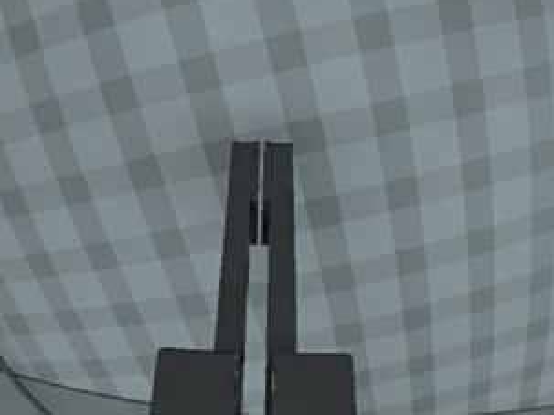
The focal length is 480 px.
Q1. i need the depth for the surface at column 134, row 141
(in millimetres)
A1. That's 155 mm.

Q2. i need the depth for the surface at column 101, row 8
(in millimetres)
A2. That's 136 mm.

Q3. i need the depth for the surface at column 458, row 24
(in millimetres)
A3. That's 139 mm.

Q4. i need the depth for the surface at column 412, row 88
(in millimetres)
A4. That's 148 mm.

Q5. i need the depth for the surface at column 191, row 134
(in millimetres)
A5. That's 154 mm.

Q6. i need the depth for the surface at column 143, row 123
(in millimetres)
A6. That's 152 mm.

